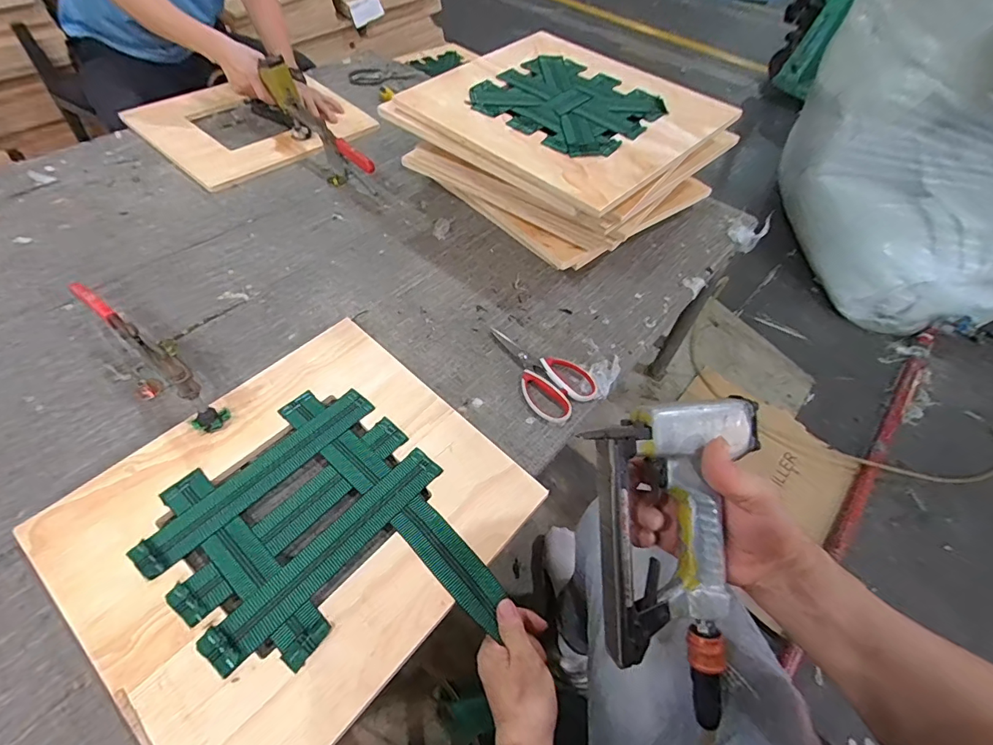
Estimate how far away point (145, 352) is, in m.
0.56
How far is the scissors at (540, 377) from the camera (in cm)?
67.6
